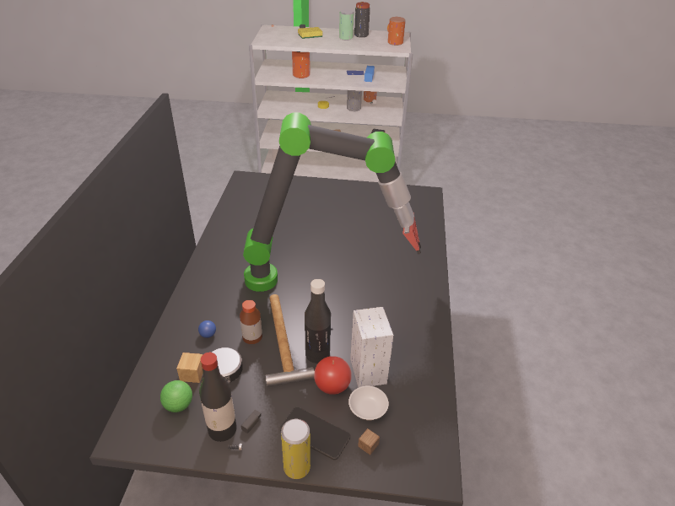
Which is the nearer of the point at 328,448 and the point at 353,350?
the point at 328,448

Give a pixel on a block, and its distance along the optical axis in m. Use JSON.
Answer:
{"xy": [369, 441], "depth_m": 1.101}

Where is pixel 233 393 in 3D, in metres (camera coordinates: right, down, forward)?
(-0.234, 0.316, 1.220)

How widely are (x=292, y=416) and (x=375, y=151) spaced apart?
616 millimetres

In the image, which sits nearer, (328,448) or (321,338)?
(328,448)

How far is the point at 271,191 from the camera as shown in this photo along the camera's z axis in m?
1.292

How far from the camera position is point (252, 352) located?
1.313 meters

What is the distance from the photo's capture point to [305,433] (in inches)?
39.21

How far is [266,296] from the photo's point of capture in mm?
1462

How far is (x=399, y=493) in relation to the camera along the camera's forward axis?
1051 mm

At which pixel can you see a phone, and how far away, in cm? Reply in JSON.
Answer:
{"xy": [321, 433], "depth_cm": 113.7}

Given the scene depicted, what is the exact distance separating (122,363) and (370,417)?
34.29 inches

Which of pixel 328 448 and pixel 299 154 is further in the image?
pixel 299 154

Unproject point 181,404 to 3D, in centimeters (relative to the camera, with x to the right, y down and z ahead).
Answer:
(-32.9, 32.0, 114.6)

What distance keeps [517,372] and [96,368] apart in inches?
60.99

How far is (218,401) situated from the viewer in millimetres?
1041

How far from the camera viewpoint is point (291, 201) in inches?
71.31

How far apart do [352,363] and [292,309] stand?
0.237 meters

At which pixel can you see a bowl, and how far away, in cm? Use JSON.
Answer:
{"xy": [368, 402], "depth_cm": 120.5}

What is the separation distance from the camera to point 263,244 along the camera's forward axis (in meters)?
1.389
